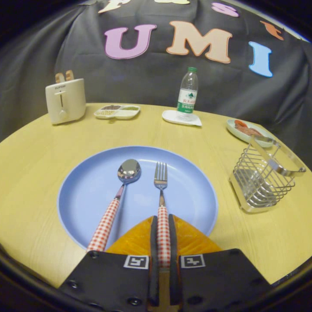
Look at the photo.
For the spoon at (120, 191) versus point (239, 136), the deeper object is point (239, 136).
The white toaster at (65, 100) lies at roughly 0.361 m from the camera.
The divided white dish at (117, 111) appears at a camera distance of 0.487 m.
